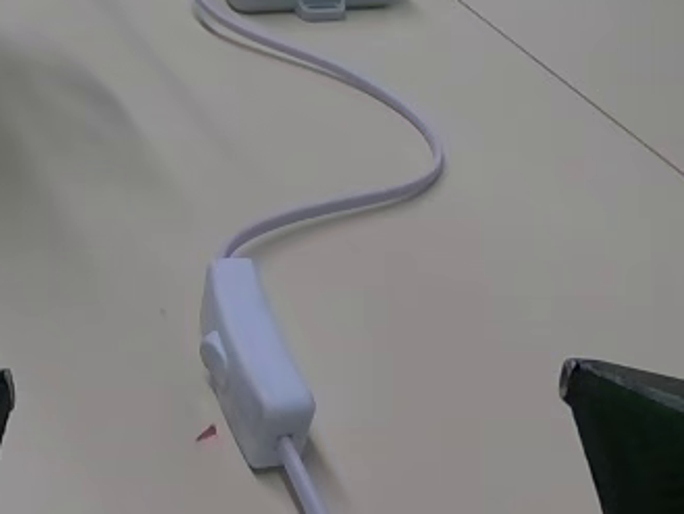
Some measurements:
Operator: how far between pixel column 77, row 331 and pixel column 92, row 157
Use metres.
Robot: 0.087 metres
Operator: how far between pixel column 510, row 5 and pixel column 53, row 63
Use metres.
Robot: 0.243 metres
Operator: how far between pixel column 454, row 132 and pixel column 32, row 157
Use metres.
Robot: 0.168 metres
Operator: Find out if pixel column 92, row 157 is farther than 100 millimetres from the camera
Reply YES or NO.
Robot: YES
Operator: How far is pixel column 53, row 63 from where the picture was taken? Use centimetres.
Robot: Somewhere near 33.6 centimetres.
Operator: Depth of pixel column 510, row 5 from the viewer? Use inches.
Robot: Approximately 17.9 inches.
